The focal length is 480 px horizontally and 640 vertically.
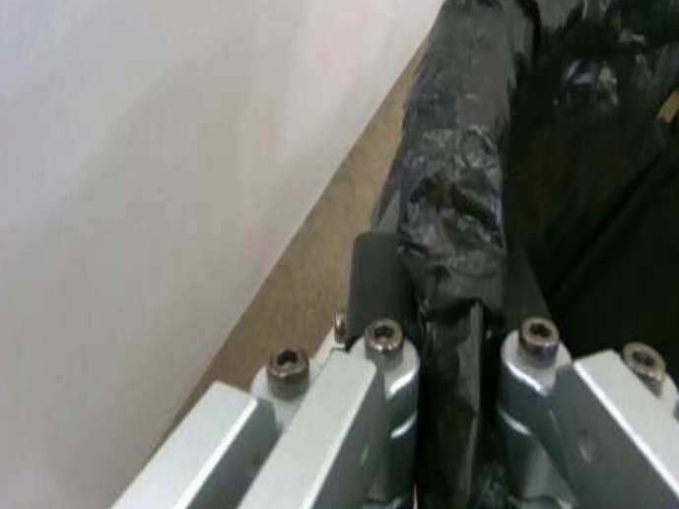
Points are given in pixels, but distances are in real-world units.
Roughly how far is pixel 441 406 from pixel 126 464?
1.406 ft

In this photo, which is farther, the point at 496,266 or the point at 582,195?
the point at 582,195

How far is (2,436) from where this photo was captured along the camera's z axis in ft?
1.00

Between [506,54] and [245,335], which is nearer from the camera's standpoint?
[506,54]

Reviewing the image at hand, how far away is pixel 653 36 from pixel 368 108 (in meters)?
0.46

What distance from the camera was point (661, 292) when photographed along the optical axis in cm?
19.4

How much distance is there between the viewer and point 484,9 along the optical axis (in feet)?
0.42

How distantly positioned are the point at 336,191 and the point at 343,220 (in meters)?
0.03

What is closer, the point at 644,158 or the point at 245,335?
the point at 644,158

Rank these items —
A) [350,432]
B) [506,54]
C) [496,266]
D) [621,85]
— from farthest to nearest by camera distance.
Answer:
[621,85]
[506,54]
[496,266]
[350,432]

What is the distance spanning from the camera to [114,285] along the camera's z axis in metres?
0.32

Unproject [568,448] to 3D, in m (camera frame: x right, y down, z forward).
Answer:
(0.040, 0.025, 0.080)

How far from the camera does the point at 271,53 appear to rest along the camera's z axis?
0.35 m

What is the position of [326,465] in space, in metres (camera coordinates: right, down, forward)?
(-0.002, 0.022, 0.069)

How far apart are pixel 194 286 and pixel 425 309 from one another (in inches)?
13.41

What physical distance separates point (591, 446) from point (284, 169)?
0.40 metres

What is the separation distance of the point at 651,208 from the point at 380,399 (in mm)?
157

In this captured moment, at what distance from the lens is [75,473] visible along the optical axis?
38.1cm

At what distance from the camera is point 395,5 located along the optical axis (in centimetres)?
51.3

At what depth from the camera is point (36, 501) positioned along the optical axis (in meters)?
0.36

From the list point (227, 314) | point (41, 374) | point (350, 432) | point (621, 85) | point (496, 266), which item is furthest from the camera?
point (227, 314)

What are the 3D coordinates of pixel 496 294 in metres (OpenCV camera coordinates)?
(0.032, 0.006, 0.096)

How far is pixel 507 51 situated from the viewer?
0.408ft
